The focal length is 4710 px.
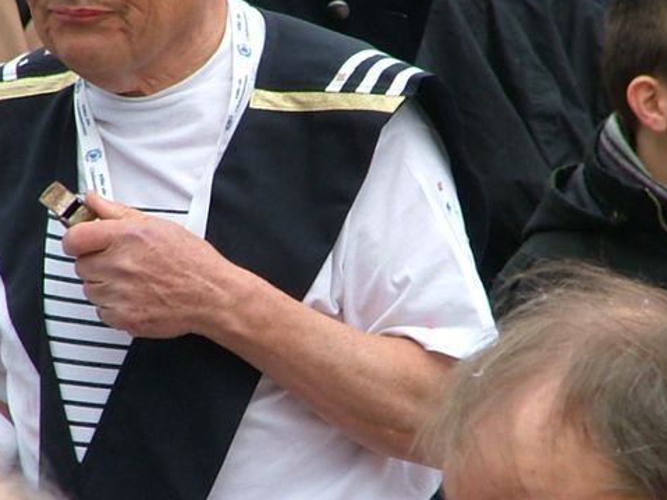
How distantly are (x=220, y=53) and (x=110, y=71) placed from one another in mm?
248

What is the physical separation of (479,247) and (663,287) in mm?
1832

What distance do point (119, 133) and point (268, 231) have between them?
37 centimetres

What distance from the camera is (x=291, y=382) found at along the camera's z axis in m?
6.73

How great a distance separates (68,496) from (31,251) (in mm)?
501

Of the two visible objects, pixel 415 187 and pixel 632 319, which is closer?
pixel 632 319

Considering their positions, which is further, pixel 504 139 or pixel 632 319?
pixel 504 139

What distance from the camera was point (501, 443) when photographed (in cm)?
546

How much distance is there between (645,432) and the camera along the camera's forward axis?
5355 millimetres

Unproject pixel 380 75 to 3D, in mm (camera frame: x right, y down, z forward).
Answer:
(71, -262, 7100)

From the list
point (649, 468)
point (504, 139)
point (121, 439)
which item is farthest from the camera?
point (504, 139)

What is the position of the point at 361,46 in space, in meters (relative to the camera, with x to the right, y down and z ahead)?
(0.04, -0.32, 7.34)

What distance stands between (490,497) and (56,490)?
4.80 feet

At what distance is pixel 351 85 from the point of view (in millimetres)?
7104

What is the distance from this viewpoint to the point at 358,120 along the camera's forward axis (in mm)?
7015

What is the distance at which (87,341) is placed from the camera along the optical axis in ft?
23.1

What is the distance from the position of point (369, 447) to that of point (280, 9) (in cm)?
215

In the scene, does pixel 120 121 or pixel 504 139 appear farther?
pixel 504 139

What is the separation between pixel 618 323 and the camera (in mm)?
5603

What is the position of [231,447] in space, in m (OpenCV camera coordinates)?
(-0.15, 0.29, 6.86)

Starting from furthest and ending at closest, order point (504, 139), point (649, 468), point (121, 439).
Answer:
point (504, 139) → point (121, 439) → point (649, 468)

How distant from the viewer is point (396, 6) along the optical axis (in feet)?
26.9

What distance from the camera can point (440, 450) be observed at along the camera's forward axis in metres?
5.68
